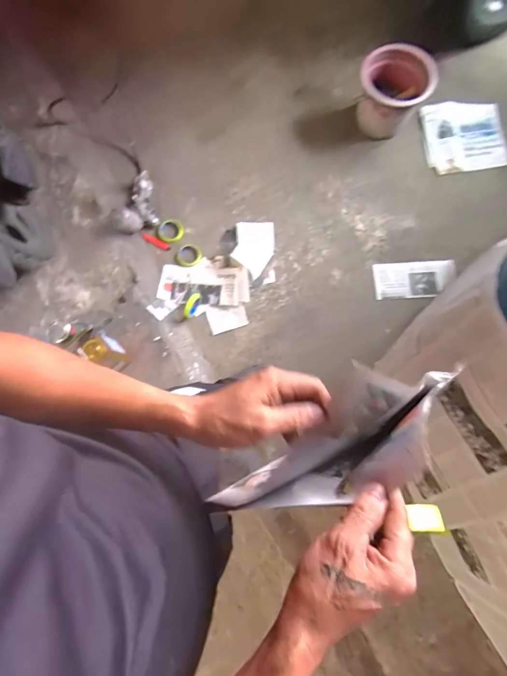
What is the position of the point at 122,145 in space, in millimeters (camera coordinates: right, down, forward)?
(-534, -786, 1508)

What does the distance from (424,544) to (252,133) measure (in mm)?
1687

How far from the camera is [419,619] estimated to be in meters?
1.21

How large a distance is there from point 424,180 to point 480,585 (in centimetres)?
145.0

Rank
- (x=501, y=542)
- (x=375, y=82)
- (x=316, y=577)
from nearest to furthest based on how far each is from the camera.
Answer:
(x=316, y=577)
(x=501, y=542)
(x=375, y=82)

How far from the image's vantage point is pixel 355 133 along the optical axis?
1.56m

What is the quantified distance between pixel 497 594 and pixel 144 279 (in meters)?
1.35

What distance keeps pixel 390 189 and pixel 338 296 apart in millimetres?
529

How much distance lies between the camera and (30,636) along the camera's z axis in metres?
0.18

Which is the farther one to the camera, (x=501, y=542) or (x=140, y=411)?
(x=501, y=542)

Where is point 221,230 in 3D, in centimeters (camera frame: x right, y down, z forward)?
(-12.5, -42.5, 146.1)

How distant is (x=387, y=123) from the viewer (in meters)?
1.50

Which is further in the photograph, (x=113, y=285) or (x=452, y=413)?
(x=113, y=285)

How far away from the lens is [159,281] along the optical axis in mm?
1413

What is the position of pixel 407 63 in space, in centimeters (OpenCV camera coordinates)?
(60.5, -108.2, 145.2)

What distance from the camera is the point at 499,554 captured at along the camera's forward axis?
68.3 centimetres

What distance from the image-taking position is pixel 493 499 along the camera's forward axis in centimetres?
63.8

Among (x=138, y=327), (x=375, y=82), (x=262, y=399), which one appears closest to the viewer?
(x=262, y=399)

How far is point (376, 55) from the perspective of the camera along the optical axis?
1.44 m

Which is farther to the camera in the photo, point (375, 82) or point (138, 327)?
point (375, 82)

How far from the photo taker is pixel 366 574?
0.27 meters

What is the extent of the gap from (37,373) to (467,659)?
5.215 feet

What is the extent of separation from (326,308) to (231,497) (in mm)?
1086
